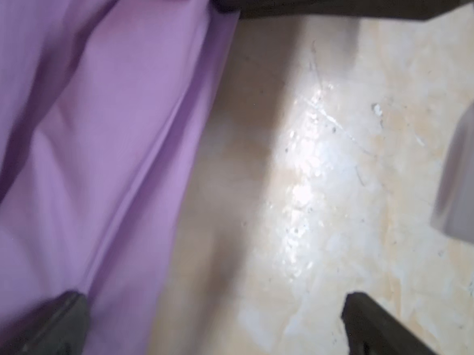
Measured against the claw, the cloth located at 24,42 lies left.
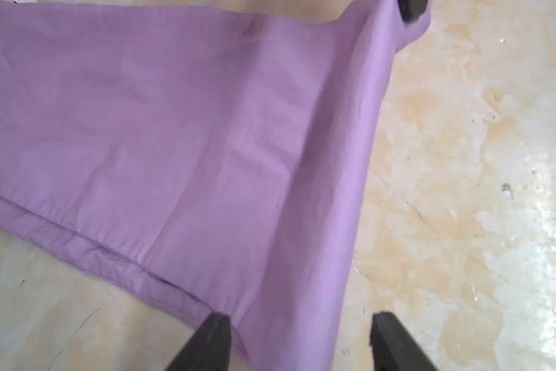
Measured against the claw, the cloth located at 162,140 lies left.
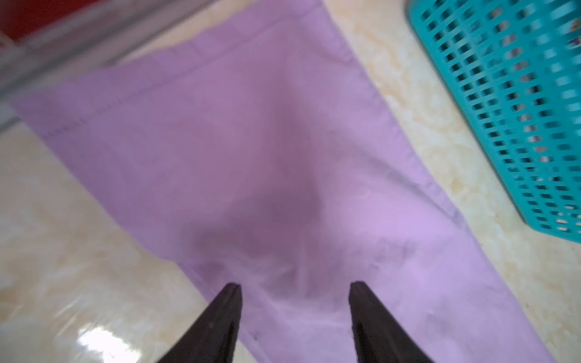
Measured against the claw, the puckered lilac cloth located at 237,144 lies left.
